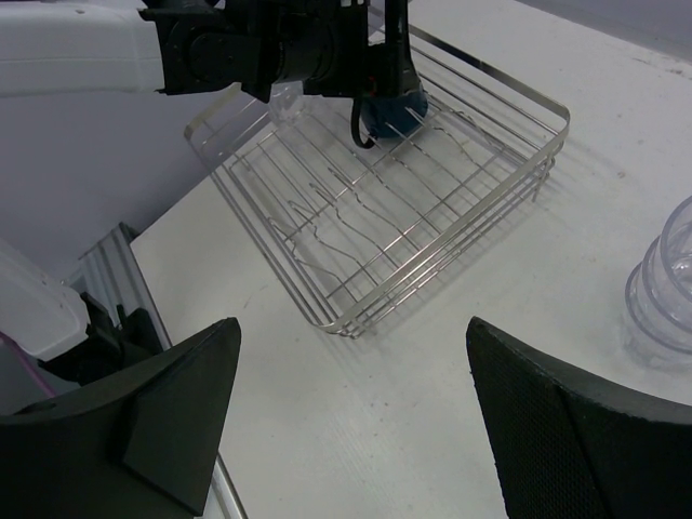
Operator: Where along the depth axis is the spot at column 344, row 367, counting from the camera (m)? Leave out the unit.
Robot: 0.471
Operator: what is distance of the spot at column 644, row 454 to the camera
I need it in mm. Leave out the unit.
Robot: 64
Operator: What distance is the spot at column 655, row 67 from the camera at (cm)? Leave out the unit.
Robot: 48.8
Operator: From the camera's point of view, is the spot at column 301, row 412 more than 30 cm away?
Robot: yes
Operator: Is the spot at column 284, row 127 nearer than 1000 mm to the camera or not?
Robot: yes
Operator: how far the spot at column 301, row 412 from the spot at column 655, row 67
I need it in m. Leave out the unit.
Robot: 0.566
